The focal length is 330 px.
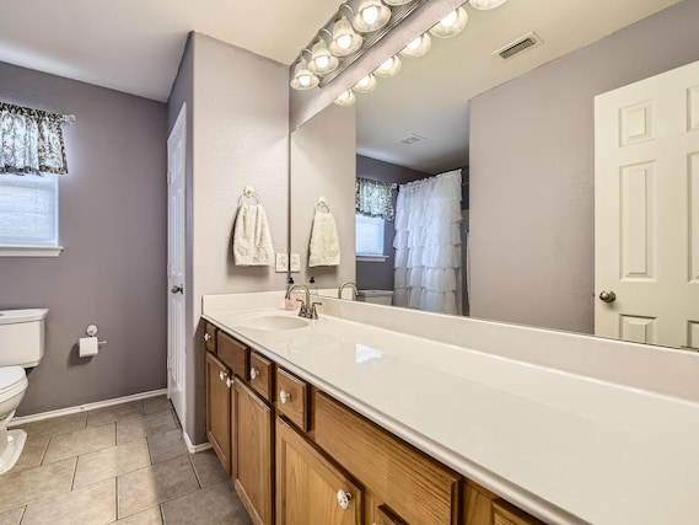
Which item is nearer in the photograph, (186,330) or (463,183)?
(463,183)

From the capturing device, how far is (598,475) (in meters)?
0.42

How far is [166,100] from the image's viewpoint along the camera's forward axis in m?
2.52

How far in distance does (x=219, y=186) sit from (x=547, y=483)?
185 cm

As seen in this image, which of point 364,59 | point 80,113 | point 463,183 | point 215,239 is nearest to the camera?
point 463,183

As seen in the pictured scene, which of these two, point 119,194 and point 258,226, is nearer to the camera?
point 258,226

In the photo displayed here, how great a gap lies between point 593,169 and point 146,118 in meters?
2.88

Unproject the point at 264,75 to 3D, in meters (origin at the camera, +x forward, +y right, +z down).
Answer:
(1.99, -0.53, -1.15)

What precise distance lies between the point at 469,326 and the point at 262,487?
2.86ft

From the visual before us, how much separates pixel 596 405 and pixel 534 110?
76cm

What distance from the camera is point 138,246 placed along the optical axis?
2444mm

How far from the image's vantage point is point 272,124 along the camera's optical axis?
6.60ft

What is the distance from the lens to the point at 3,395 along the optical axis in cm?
155

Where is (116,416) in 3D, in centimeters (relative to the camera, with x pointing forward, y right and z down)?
(217, -161, 106)

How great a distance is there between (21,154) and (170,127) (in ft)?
3.03

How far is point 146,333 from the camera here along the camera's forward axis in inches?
97.6

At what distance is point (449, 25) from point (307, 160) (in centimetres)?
102

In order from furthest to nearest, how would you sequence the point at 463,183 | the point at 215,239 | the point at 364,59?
1. the point at 215,239
2. the point at 364,59
3. the point at 463,183

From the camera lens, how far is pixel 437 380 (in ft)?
2.54

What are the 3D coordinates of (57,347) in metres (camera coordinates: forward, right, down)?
(2.14, -2.01, 0.58)

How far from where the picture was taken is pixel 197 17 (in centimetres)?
166

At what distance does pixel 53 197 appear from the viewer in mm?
2143
